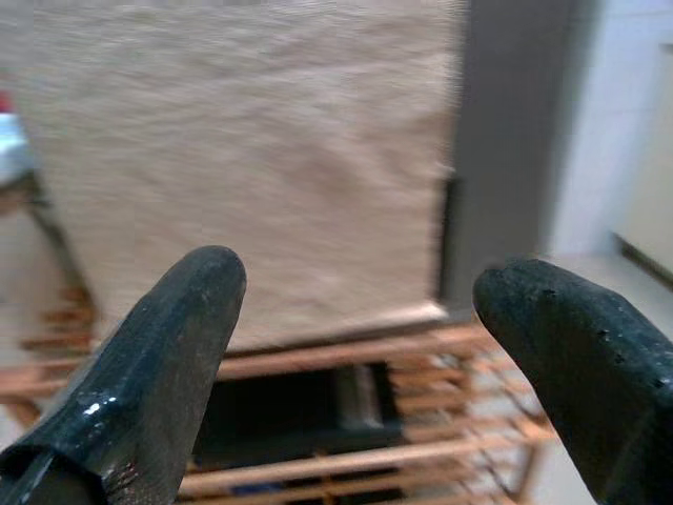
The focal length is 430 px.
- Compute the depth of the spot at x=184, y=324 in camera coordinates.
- Around 69 mm.
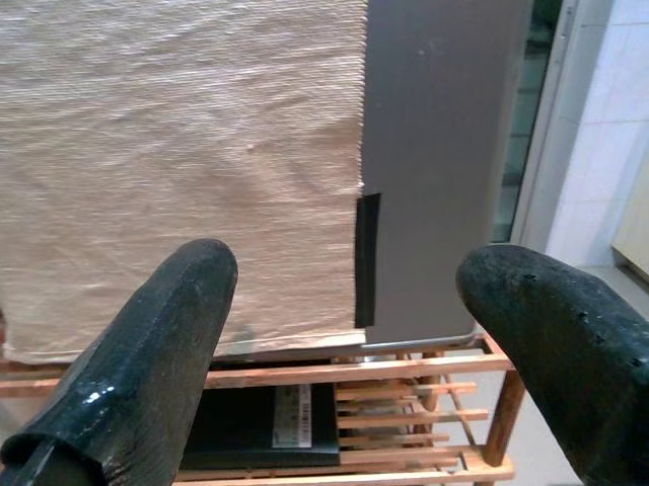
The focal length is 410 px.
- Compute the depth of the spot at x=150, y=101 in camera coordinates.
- Around 253 mm.
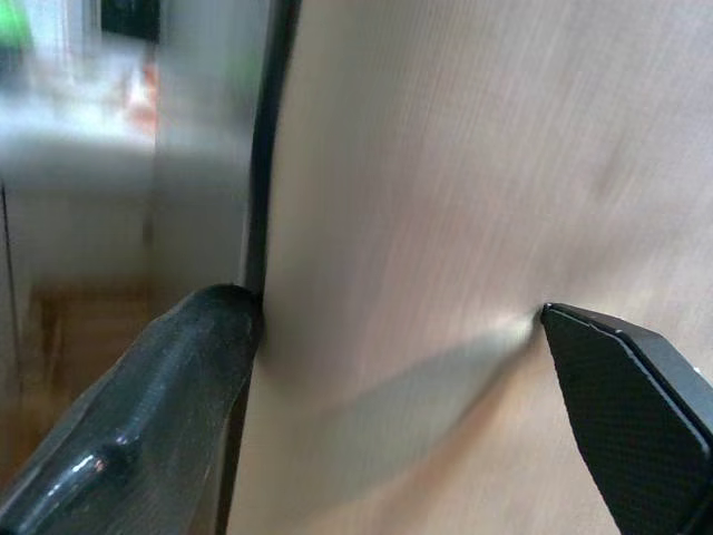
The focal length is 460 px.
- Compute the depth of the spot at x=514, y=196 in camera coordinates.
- Around 79 mm.
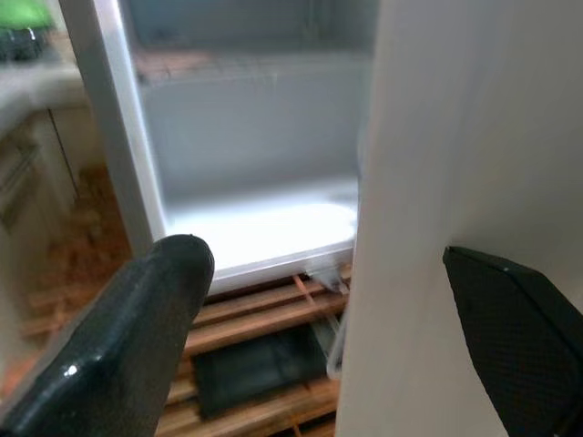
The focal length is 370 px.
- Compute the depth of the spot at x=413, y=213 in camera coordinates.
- Around 98 mm.
